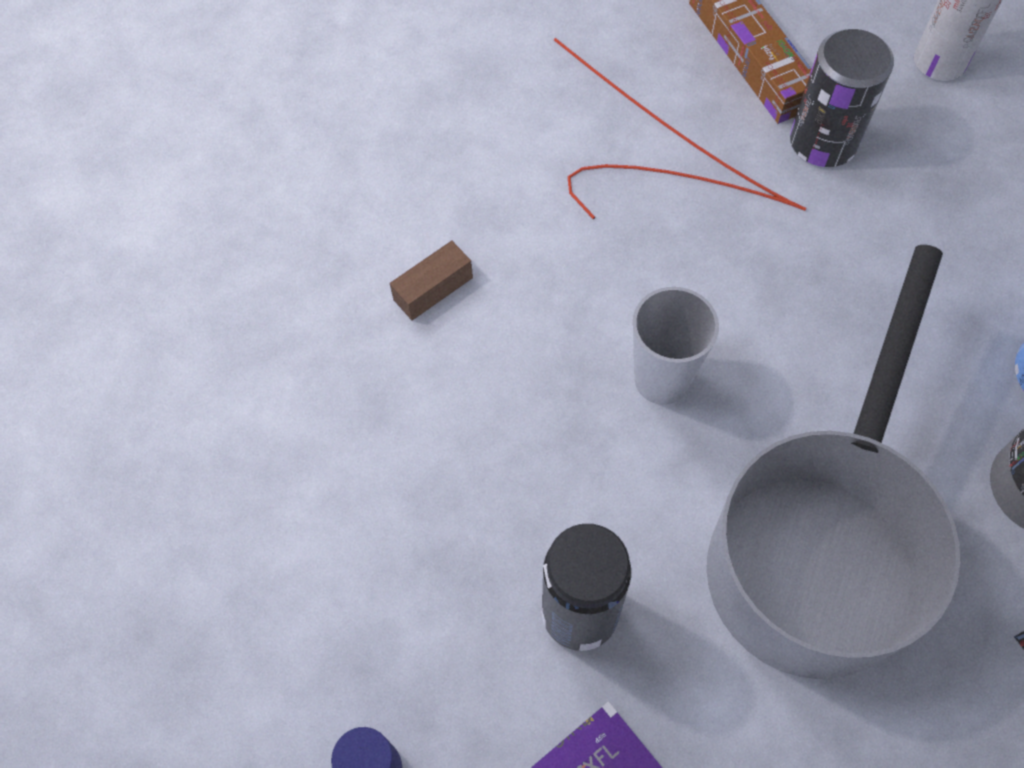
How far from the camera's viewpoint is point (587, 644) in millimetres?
814

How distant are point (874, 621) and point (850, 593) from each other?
0.027m

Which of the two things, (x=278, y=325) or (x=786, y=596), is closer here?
(x=786, y=596)

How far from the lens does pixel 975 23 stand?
3.283ft

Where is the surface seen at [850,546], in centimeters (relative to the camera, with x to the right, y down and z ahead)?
(27.3, 13.1, 86.7)

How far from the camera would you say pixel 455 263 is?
3.143ft

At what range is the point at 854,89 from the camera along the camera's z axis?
929 millimetres

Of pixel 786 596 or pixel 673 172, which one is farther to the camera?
pixel 673 172

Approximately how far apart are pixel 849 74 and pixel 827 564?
41.9 cm

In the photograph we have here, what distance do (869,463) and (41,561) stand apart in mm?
669

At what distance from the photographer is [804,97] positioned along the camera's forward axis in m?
0.987

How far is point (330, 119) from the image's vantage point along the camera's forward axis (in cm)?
106.9

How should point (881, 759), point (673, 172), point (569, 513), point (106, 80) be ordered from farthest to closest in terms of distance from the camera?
point (106, 80) > point (673, 172) > point (569, 513) > point (881, 759)

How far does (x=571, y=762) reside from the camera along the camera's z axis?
79.3 centimetres

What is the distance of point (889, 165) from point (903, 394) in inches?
9.61

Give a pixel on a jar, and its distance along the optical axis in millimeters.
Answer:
(584,586), 714 millimeters

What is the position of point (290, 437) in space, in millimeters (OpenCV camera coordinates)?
(-190, 46, 922)

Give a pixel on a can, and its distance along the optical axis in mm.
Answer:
(840, 97), 942 mm

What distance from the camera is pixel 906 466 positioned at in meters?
0.804
